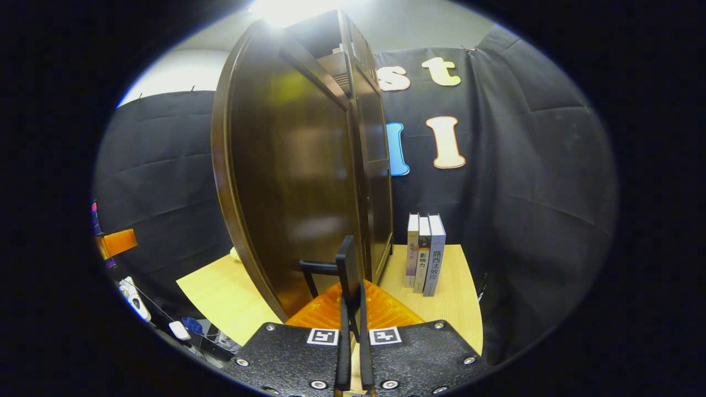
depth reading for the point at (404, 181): 77.8 centimeters
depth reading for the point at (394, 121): 72.5 centimeters
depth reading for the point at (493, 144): 58.3 centimeters
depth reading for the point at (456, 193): 73.6 centimeters
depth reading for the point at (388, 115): 72.4 centimeters
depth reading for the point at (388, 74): 66.8 centimeters
